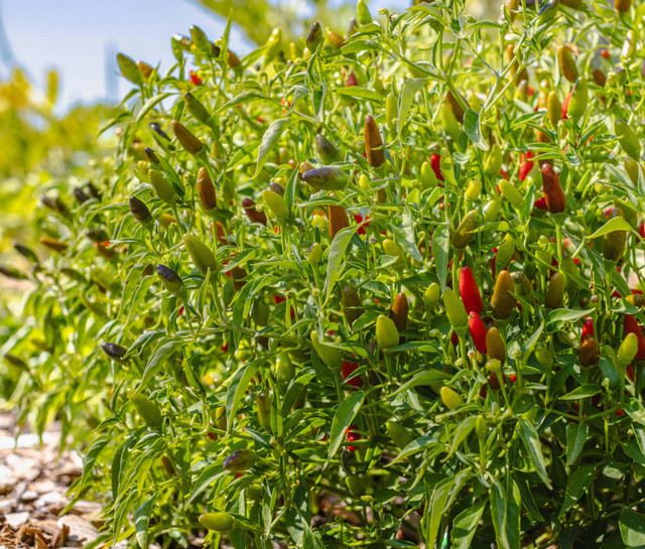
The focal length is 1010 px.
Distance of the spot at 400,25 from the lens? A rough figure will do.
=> Approx. 605 mm.
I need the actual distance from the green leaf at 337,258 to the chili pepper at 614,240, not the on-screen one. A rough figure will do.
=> Approx. 169 mm.
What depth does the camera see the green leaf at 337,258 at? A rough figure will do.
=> Approx. 539 mm.
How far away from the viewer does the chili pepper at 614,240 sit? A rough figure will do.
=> Approx. 588 mm.
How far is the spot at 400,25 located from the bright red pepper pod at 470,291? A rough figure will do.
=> Approx. 164 mm.
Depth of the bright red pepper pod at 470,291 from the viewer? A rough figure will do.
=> Approx. 586 mm.
